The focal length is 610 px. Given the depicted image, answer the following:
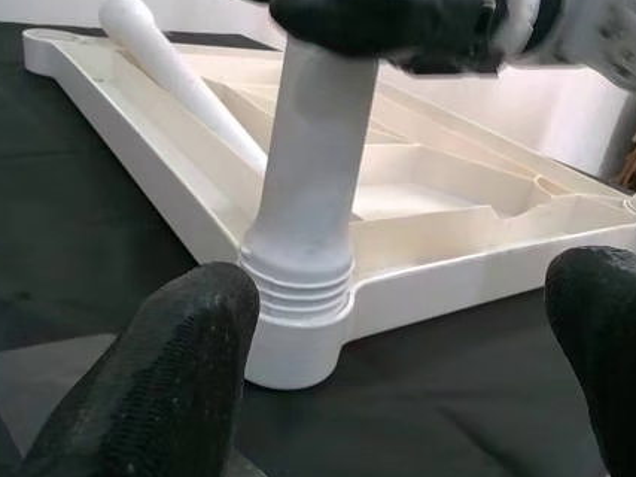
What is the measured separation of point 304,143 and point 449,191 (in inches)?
11.07

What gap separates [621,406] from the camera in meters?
0.078

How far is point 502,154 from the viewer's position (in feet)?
1.717

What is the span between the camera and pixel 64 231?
0.343 metres

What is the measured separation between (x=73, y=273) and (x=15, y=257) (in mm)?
31

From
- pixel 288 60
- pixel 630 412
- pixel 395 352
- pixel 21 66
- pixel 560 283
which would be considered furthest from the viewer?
pixel 21 66

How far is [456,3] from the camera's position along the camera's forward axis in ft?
0.701

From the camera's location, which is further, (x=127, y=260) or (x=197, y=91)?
(x=197, y=91)

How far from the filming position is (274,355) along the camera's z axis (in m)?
0.260

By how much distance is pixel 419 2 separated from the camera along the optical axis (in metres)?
0.205

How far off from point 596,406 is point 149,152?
1.083ft

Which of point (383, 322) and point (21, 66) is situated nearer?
point (383, 322)

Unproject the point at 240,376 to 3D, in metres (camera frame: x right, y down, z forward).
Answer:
(-0.012, 0.021, 0.096)

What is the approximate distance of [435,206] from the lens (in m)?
0.466

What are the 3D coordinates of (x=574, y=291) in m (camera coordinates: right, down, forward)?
(0.040, 0.008, 0.093)

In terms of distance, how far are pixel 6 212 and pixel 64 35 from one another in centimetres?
28.6

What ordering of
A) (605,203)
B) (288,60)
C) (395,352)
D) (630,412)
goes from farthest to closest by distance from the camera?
1. (605,203)
2. (395,352)
3. (288,60)
4. (630,412)

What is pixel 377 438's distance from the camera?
0.250 meters

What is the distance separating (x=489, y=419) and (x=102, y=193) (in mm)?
266

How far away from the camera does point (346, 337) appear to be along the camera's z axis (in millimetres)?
294

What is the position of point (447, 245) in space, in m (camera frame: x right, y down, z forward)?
(0.076, 0.004, 0.355)

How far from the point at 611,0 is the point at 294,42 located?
14.8 centimetres

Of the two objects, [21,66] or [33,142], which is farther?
[21,66]
